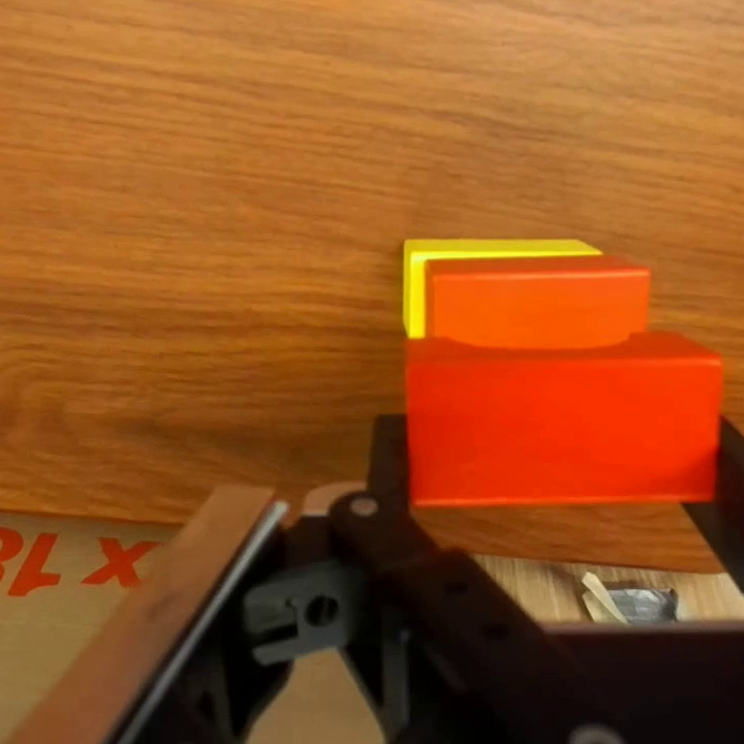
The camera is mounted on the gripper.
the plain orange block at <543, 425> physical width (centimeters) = 3.1
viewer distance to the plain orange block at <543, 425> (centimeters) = 14.9
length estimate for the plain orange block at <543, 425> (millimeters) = 61
